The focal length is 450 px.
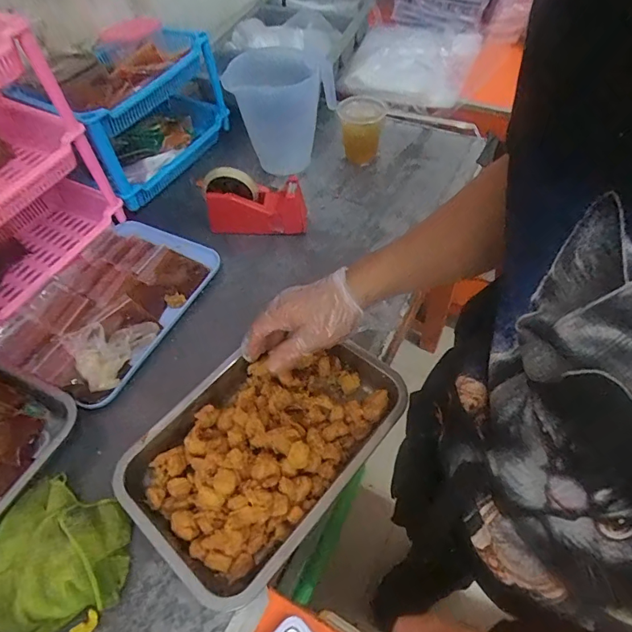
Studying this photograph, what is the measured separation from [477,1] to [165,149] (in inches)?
33.71

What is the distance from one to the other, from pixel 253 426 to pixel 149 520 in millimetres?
143

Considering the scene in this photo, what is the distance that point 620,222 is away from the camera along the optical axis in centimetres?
19.3

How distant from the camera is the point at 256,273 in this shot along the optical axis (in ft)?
2.328

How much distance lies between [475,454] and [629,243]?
23.0 cm

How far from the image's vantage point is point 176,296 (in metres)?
0.672

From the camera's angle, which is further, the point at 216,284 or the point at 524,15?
the point at 524,15

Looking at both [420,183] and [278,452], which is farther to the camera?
[420,183]

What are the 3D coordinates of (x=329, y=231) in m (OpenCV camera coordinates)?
(0.023, -0.143, 0.755)

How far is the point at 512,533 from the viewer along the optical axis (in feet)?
1.117

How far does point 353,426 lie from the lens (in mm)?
539

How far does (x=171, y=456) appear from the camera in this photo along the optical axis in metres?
0.519

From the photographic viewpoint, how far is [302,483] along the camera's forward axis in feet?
1.594

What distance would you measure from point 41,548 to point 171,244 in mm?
454

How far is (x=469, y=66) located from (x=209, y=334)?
901 millimetres

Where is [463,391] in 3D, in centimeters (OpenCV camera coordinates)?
(11.8, 6.0, 35.7)

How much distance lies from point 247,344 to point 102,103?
0.495m

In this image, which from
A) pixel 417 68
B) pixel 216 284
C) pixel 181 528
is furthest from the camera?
pixel 417 68

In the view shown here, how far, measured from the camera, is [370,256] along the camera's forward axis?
0.470m

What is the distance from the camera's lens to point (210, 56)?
0.822 meters

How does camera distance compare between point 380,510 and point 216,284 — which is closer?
point 216,284

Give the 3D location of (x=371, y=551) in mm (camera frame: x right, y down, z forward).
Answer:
(158, 671, 1271)

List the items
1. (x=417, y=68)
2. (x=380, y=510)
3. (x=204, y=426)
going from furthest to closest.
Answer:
(x=380, y=510), (x=417, y=68), (x=204, y=426)
